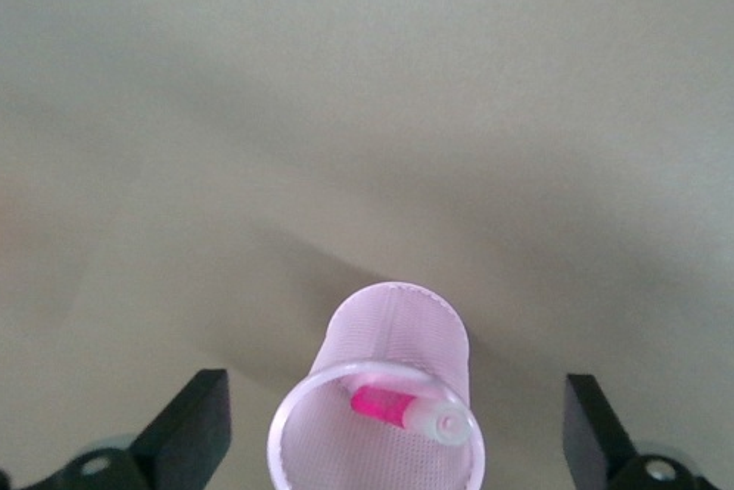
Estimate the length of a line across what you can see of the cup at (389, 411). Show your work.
True size: about 7.7 cm
Endpoints: (277, 411), (470, 411)
Size in pixels = 470 - 277 = 193 px
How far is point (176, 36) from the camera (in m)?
0.289
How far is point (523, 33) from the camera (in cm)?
28.4
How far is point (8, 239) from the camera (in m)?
0.315
